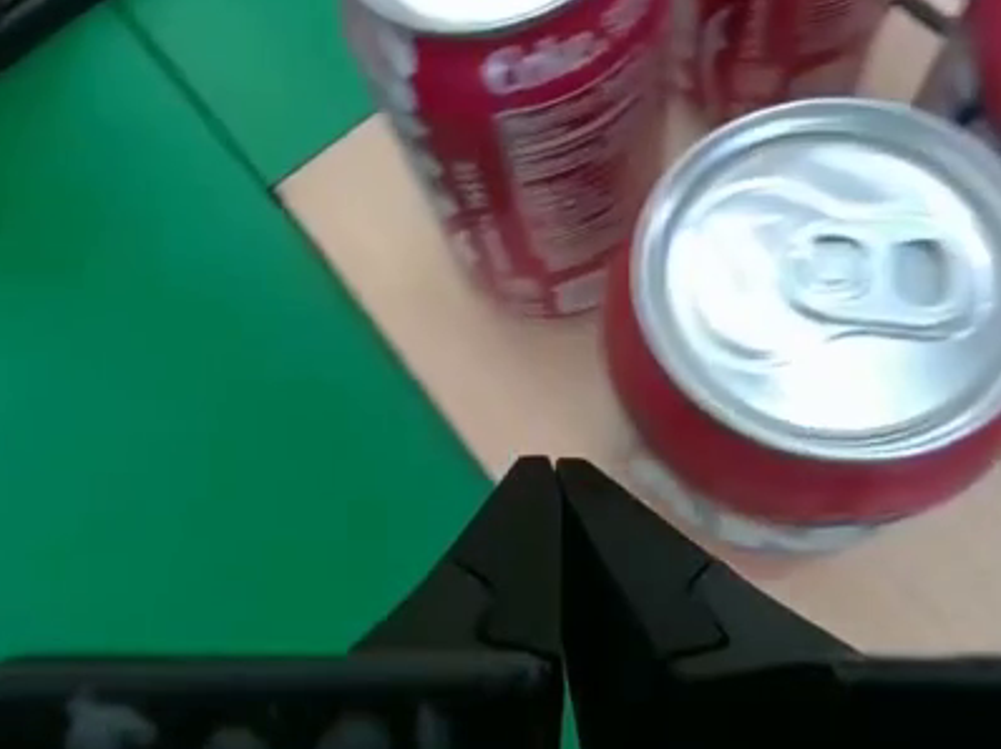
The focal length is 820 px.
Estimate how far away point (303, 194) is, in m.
0.282
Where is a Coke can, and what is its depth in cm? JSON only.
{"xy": [833, 307], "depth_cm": 11.2}
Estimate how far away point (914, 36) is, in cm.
26.7
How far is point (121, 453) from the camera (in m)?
0.314
